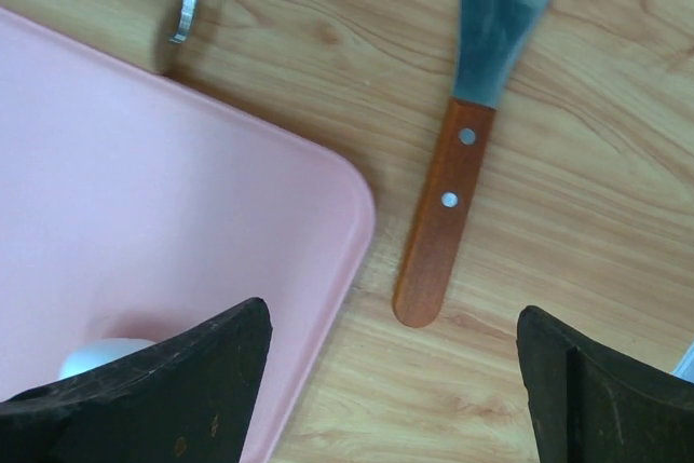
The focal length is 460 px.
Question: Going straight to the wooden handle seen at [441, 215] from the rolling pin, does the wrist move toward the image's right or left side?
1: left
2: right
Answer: 2

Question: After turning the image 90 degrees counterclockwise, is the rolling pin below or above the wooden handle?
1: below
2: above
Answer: 1

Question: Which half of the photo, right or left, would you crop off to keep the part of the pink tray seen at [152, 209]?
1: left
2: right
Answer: 2

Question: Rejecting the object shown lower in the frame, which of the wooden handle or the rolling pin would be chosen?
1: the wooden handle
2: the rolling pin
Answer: 2

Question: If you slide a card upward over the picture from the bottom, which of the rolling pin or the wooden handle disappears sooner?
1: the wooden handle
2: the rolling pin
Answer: 1

